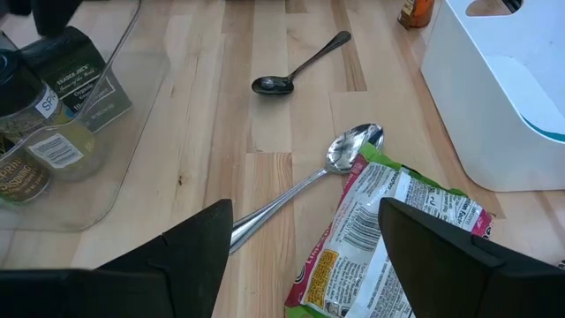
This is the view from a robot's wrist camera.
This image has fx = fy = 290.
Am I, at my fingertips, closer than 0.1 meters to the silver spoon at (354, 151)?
no
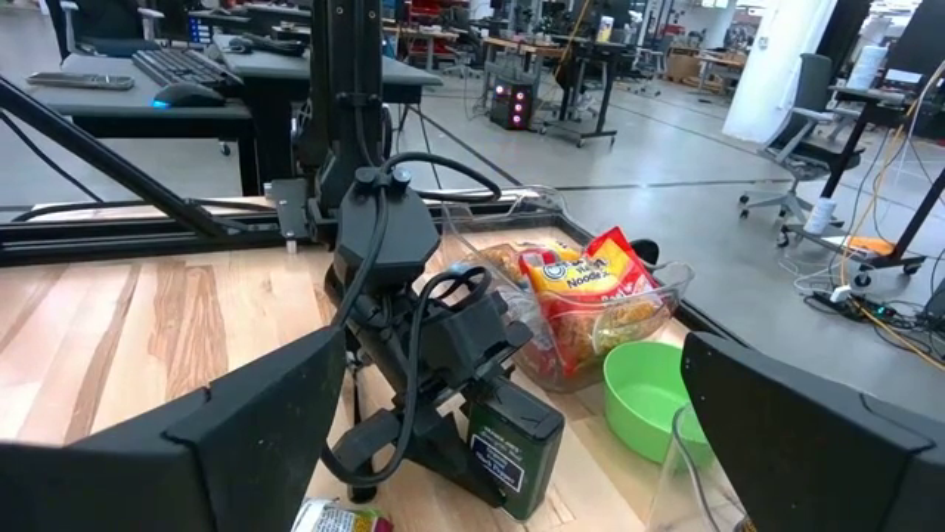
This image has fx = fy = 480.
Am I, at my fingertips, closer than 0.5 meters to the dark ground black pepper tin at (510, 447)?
yes
